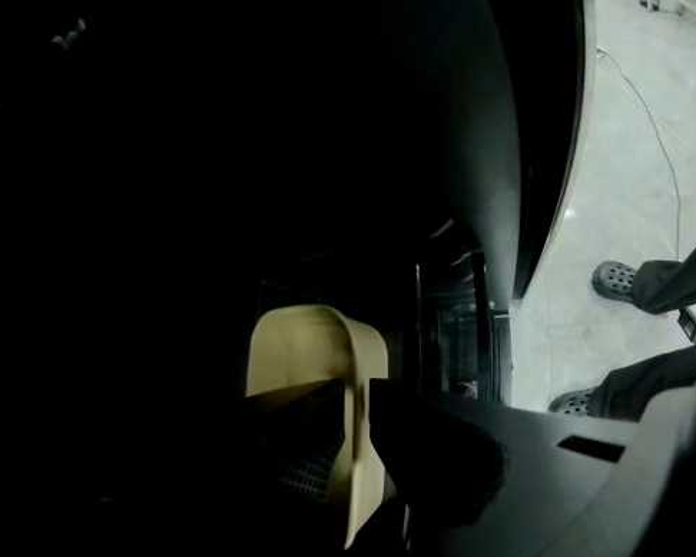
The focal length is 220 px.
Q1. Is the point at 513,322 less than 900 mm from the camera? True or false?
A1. true

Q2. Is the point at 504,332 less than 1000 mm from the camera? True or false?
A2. true

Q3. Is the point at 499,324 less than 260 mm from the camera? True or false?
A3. false

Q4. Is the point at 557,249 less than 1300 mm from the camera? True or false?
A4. true

